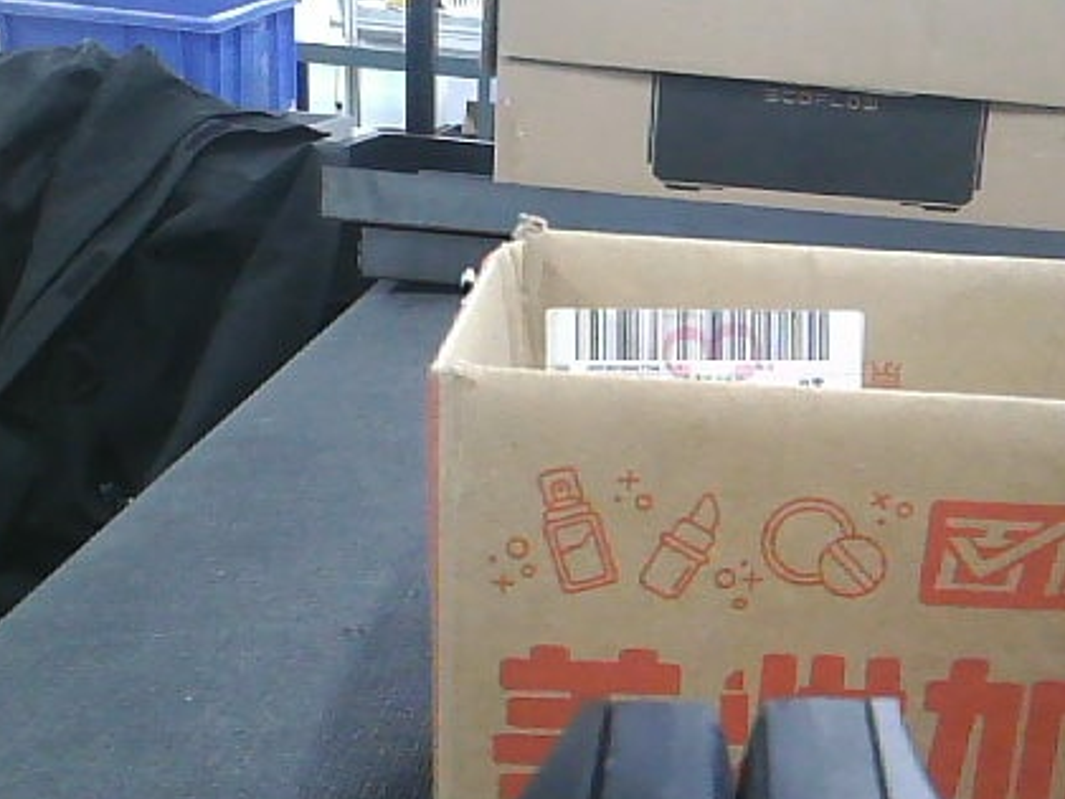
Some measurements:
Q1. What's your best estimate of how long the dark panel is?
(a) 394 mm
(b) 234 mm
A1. b

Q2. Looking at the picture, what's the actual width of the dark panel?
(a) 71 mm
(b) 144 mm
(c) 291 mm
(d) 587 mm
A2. a

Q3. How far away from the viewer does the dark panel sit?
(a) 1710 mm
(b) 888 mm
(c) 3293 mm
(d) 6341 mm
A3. b

